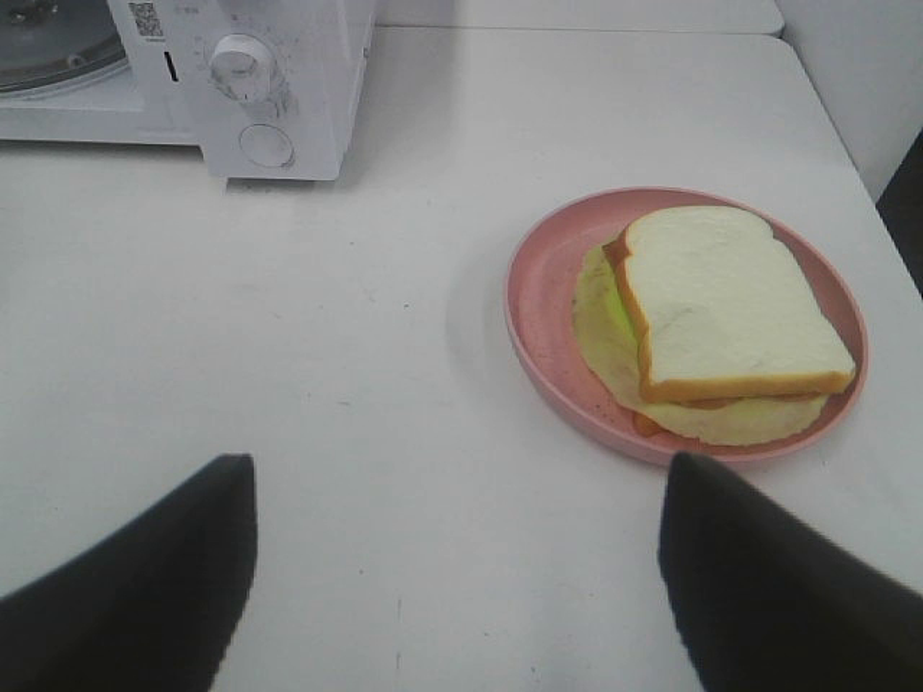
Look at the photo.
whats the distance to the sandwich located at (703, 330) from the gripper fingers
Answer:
29.8 cm away.
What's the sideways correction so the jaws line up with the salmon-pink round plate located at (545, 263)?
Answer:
Roughly 6.3 cm right for the salmon-pink round plate located at (545, 263).
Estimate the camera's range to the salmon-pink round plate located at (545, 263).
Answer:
That's 47.2 cm.
